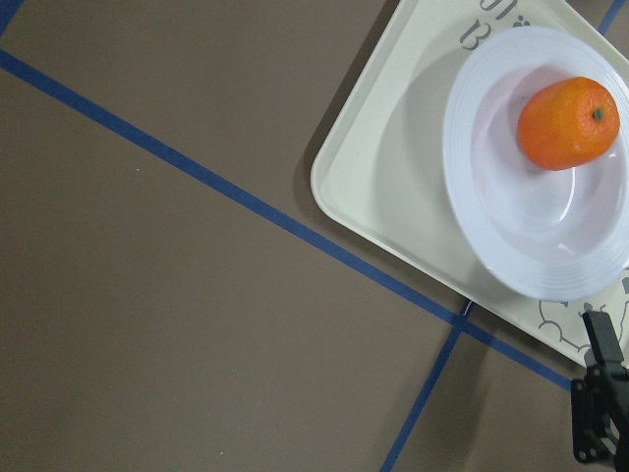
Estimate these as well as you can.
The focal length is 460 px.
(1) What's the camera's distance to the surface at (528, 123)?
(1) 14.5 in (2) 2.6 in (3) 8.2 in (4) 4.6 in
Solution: 1
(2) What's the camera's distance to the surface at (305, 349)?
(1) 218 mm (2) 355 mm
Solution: 2
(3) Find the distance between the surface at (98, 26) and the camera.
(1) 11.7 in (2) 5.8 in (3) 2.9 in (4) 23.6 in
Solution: 1
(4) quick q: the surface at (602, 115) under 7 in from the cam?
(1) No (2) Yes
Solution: 1
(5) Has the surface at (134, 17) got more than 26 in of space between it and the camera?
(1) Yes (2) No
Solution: 2
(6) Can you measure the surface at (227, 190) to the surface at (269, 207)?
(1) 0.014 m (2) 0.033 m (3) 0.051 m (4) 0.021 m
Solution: 2
